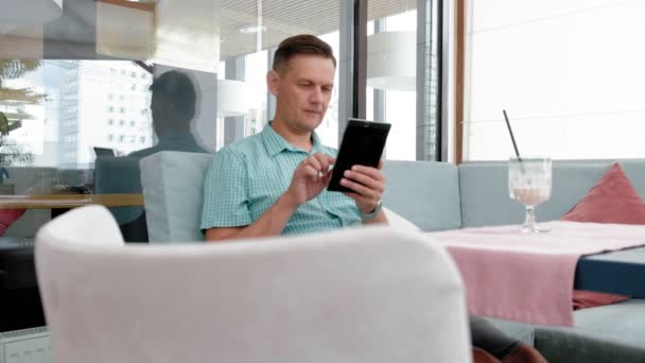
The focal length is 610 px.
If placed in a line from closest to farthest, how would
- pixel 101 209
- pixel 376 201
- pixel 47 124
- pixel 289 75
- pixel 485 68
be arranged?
pixel 101 209
pixel 376 201
pixel 289 75
pixel 47 124
pixel 485 68

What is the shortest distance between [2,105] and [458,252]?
6.11 ft

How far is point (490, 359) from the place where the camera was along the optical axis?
1396 mm

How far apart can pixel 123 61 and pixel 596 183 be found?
2.01 m

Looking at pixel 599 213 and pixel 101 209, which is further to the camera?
pixel 599 213

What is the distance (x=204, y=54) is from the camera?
281 cm

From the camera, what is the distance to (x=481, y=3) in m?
4.09

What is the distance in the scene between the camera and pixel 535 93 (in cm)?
374

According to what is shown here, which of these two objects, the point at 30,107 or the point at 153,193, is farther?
the point at 30,107

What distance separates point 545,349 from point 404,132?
7.99ft

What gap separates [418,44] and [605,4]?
1.19m

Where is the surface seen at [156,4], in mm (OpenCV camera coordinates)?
(-711, -757, 2598)

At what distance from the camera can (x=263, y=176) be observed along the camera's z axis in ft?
5.74

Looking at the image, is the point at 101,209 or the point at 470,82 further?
the point at 470,82

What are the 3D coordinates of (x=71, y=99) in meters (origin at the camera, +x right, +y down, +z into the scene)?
(-0.96, -0.31, 2.32)

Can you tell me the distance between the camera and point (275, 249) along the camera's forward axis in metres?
0.32

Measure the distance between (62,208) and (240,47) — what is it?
1.17 metres

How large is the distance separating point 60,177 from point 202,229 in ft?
2.91

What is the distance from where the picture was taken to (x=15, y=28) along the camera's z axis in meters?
2.20

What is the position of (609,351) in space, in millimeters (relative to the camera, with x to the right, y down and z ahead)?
(763, 453, 1611)

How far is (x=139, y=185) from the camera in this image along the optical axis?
8.38 ft

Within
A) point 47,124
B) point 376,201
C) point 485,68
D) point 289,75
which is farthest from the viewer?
point 485,68

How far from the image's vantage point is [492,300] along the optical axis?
915mm
